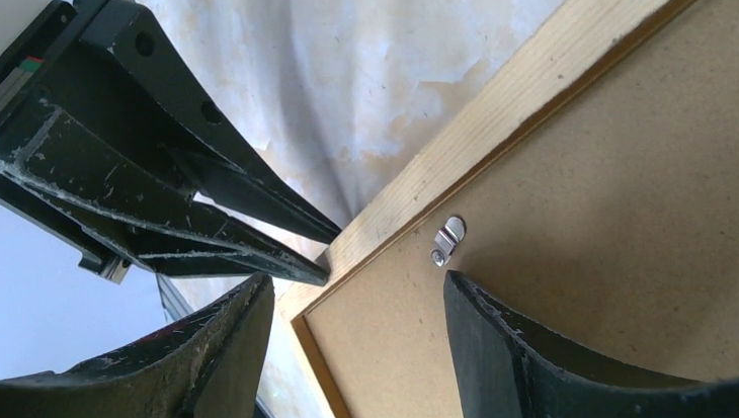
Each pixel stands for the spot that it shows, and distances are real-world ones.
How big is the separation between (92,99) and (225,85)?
146 mm

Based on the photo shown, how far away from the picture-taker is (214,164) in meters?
0.175

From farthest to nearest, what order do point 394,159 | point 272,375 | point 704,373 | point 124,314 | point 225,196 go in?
point 124,314 → point 272,375 → point 225,196 → point 394,159 → point 704,373

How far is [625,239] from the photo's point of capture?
0.106m

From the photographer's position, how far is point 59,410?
4.5 cm

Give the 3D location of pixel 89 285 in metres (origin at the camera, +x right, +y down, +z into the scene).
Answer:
(-0.380, 0.104, 0.588)

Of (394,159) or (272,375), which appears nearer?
(394,159)

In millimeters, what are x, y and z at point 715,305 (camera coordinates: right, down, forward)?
(76, 21, 94)

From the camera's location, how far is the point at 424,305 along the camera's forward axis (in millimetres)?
168

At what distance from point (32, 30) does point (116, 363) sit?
0.381 ft

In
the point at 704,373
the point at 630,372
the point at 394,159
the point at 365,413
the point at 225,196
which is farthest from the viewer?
the point at 365,413

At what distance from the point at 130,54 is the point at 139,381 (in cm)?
11.2

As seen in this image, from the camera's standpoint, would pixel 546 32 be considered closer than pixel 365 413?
Yes

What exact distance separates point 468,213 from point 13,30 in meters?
0.148

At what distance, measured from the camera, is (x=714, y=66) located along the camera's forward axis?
0.285 ft

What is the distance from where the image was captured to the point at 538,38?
0.331ft

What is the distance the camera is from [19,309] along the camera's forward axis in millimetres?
538

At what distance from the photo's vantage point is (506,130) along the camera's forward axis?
0.369 feet

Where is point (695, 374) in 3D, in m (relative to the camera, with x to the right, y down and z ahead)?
(0.077, 0.039, 0.100)

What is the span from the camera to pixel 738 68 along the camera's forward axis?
85mm

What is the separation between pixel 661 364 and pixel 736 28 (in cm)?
7.6

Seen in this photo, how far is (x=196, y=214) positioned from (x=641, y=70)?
14.1 centimetres

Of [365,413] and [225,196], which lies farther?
[365,413]
